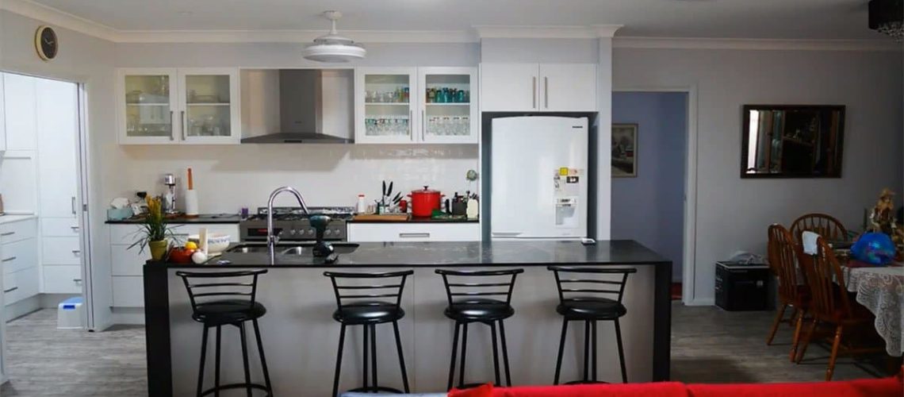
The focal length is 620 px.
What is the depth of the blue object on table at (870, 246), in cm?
386.9
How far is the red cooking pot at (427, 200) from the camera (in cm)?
527.0
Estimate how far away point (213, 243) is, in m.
3.57
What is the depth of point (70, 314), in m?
4.94
